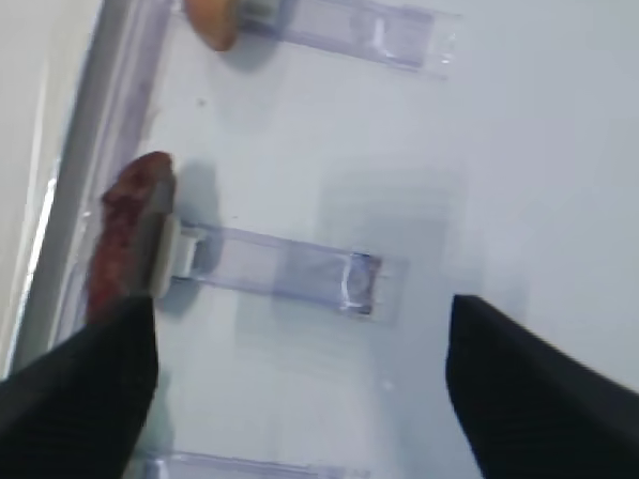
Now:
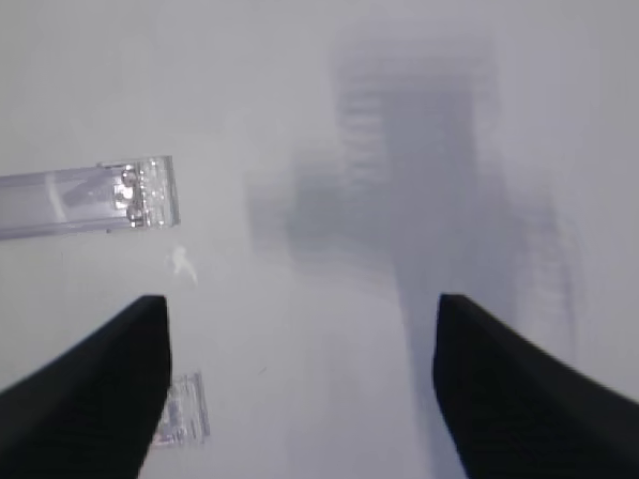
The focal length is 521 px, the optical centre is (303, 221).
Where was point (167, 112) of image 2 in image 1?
[420, 222]
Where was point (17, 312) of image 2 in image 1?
[229, 360]
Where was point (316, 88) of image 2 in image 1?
[550, 238]
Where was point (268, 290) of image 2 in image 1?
hidden
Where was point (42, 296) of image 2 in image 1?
[257, 352]
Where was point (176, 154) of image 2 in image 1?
[416, 259]
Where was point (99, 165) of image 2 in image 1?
[349, 249]
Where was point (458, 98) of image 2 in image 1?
out of view
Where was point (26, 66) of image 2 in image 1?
[317, 150]
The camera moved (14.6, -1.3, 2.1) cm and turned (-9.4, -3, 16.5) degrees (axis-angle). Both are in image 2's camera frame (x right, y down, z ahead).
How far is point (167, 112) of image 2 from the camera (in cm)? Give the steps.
Match in image 1: (420, 222)
Lens distortion: small
With the camera's turn undone = (420, 222) rotated by (9.4, 3, -16.5) degrees = (434, 98)
Disparity in x = 434 - 167 = 267 px
Pixels from centre = 434 - 303 = 131 px
Depth = (focal length * move right - pixels from centre * move ahead) / disparity = (521 * 14.6 - 131 * 2.1) / 267 = (7606.6 - 275.1) / 267 = 7331.5 / 267 = 27.5 cm
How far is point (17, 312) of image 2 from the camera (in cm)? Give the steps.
Match in image 1: (229, 360)
Lens distortion: small
With the camera's turn undone = (229, 360) rotated by (9.4, 3, -16.5) degrees = (287, 283)
Disparity in x = 287 - 17 = 270 px
Pixels from centre = 287 - 303 = -16 px
Depth = (focal length * move right - pixels from centre * move ahead) / disparity = (521 * 14.6 - (-16) * 2.1) / 270 = (7606.6 - (-33.6)) / 270 = 7640.2 / 270 = 28.3 cm
